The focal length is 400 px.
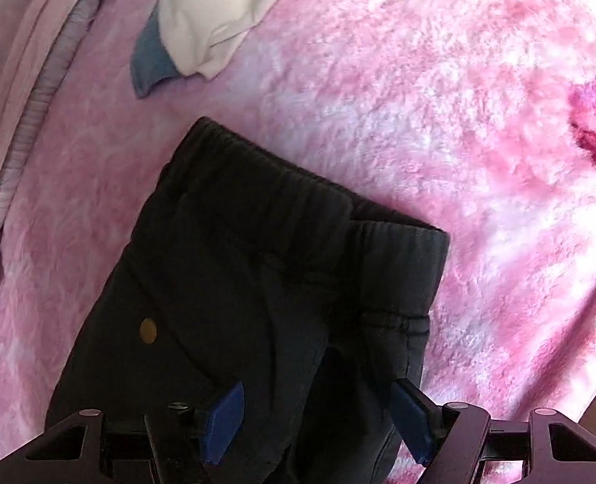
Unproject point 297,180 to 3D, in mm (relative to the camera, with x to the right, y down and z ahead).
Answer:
(0, -29, 188)

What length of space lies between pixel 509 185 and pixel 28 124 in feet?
2.47

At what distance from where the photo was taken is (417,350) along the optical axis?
0.15 metres

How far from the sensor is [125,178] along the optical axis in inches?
15.81

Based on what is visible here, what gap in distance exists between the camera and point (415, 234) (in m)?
0.17

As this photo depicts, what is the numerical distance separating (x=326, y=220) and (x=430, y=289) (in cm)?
5.5

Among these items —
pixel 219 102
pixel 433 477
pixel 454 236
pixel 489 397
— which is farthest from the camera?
pixel 219 102

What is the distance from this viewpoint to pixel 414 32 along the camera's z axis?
0.734ft

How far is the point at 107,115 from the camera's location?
464 mm

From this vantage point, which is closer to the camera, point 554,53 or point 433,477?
point 433,477

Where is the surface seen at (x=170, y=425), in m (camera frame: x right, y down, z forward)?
(-0.030, 0.041, 0.082)

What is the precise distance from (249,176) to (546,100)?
6.04 inches

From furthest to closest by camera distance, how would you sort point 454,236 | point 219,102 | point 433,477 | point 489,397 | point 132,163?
point 132,163, point 219,102, point 454,236, point 489,397, point 433,477

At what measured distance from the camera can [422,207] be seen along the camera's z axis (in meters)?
0.20

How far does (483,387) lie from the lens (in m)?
0.17

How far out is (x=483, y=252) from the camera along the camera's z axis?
18.2 cm

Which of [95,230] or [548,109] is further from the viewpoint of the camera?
[95,230]

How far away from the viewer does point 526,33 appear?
17.7 centimetres

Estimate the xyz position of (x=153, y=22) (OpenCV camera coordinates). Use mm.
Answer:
(-154, -240, 370)

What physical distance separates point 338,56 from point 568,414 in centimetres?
25.2

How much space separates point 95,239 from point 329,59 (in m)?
0.32

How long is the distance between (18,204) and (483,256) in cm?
74.8

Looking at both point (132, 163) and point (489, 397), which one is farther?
point (132, 163)
